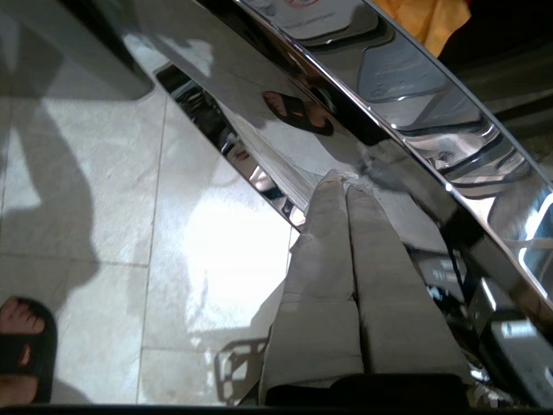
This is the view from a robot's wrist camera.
Q1. I need the actual distance from the spot at pixel [219, 170] to the tiled floor at [113, 202], not the on-screen one. Round it.
A1. My estimate is 0.30 m.

Q2. At what distance from the camera does the tiled floor at [113, 202] appear? Round it.
A2. That's 1.07 m.

Q3. Range to the spot at pixel [149, 373]? Round it.
A3. Close to 1.07 m.

Q4. I'd like to know the distance between the spot at pixel [15, 244] and the spot at pixel [124, 325]. Round it.
A4. That's roughly 0.36 m.

Q5. Checking: how far is the spot at pixel [15, 244] from my camera right now? Round it.
A5. I'd say 1.08 m.

Q6. Give me the depth of the spot at pixel [219, 170]. Round it.
A6. Somewhere near 1.07 m.

Q7. What is the depth value of the spot at pixel [59, 365]? Round it.
A7. Roughly 1.08 m from the viewpoint.

